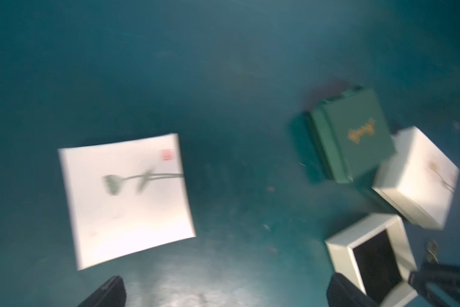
Q: Assess: is the dark green jewellery box at pixel [353, 140] too wide for a finger spread of 5.2cm? Answer yes or no.
A: Yes
Q: Relative to the small white box at pixel [416, 177], where is the dark green jewellery box at pixel [353, 140] along the camera's left/right, up/down and forward/back axes? Answer in cm.
A: 9.1cm left, 4.0cm up, 2.2cm back
